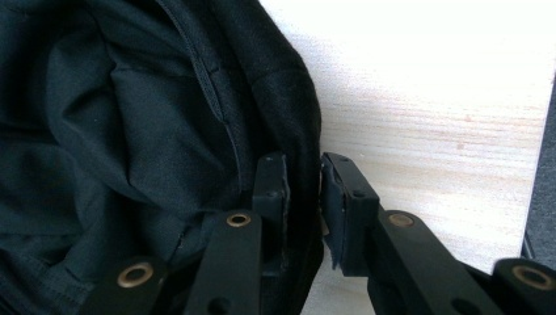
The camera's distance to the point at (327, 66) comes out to 135 mm.
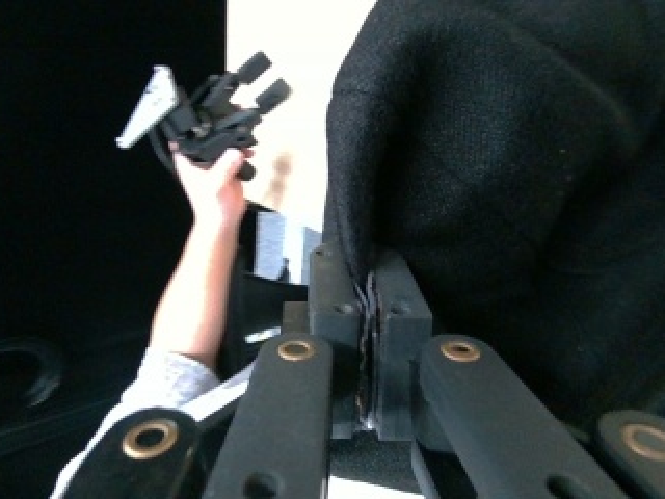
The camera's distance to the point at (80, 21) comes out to 1068 mm.
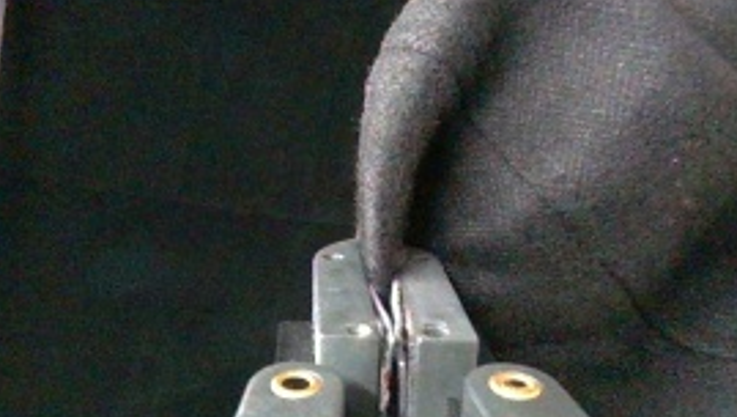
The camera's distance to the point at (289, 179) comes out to 1334 mm.
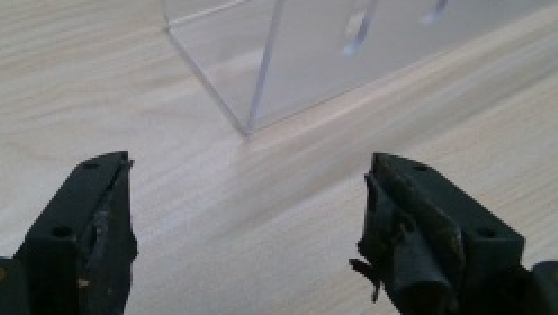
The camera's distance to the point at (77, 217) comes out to 72 mm.
